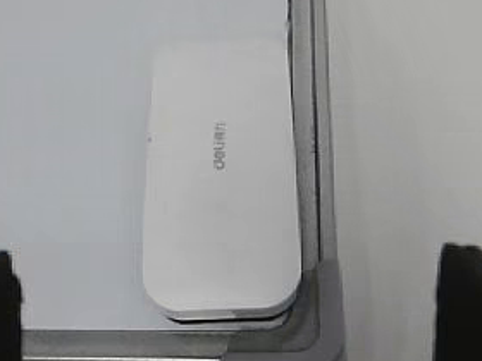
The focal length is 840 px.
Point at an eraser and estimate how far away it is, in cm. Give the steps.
Pixel: (222, 179)
Edge pixels: (145, 183), (295, 174)
Size in pixels = sqrt((295 - 145)^2 + (183 - 174)^2) = 150 px
Physical size ≈ 6.2 cm
Distance from the camera = focal length * physical size / size in pixels = 840 * 6.2 / 150 = 34.7 cm
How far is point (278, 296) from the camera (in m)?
0.313
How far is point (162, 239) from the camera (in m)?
0.338
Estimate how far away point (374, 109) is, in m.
0.399
